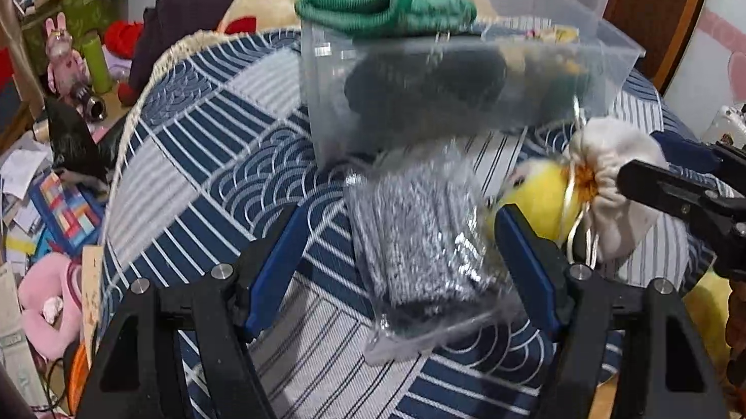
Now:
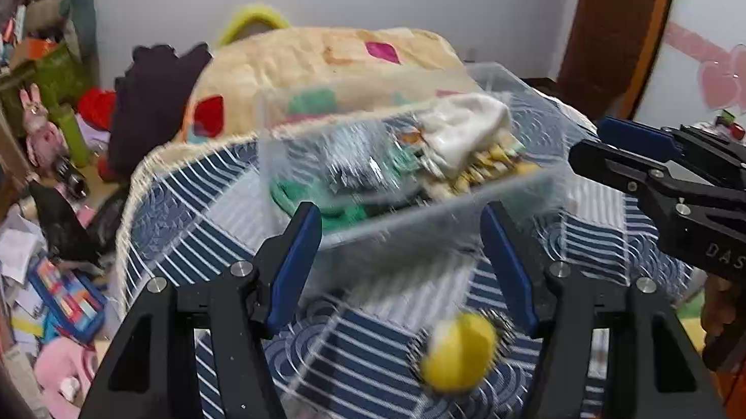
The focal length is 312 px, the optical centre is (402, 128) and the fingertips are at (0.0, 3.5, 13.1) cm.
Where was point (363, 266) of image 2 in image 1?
[398, 134]
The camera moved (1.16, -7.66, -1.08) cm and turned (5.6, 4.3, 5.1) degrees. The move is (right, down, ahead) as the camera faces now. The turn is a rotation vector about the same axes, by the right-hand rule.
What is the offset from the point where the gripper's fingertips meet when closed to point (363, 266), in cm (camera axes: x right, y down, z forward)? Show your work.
Same point in image 1: (398, 134)
Lens distortion: too large to triangulate
Estimated depth ≈ 18.3 cm
Right of the camera ≈ -2.5 cm
Down from the camera ≈ 8.7 cm
Offset = (right, down, depth) - fingertips = (-2.5, 8.7, 18.3) - (0.0, 3.5, 13.1) = (-2.5, 5.2, 5.2) cm
Is that point where the fingertips would close? no
